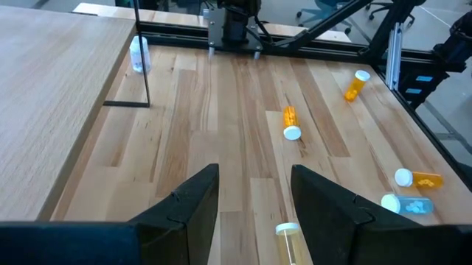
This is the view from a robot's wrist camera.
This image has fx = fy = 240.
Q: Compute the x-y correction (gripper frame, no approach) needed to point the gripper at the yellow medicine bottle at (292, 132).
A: right: 0.078 meters / down: 0.074 meters
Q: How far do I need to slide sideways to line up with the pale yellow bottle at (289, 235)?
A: right: 0.053 meters
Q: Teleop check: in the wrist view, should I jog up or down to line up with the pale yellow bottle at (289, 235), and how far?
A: down: 0.160 meters
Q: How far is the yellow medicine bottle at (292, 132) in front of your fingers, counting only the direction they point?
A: 0.271 meters
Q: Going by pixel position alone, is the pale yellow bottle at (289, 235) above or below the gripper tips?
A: below
